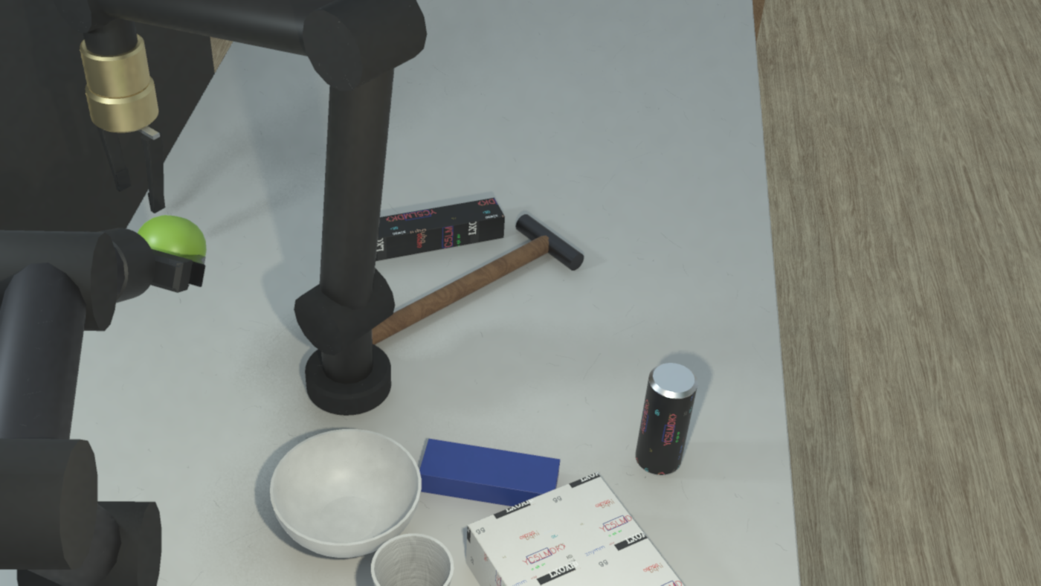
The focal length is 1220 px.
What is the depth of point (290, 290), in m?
1.581
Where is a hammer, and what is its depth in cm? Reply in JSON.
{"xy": [483, 277], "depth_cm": 158.8}
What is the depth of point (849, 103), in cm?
335.2
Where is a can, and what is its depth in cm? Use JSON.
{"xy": [665, 418], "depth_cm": 131.2}
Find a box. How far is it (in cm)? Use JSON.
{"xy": [439, 228], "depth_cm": 163.5}
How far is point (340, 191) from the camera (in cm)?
121.2
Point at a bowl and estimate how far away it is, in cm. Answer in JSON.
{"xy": [346, 491], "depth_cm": 132.9}
